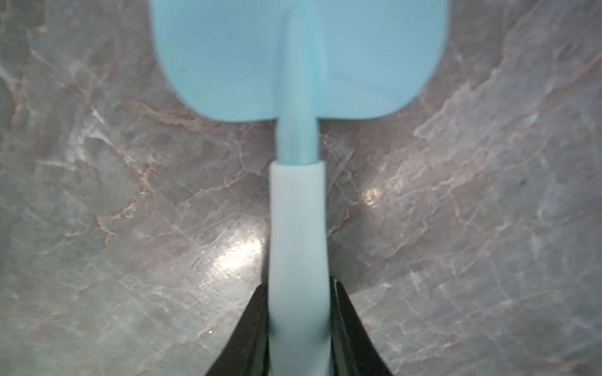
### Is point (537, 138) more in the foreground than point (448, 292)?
yes

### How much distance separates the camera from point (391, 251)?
The depth is 88 millimetres.

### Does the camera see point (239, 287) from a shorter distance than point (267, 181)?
no

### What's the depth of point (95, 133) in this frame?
Looks like 77 millimetres.

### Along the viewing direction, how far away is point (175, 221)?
Estimated at 89 millimetres.

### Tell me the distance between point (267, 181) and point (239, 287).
Just about 53 millimetres.

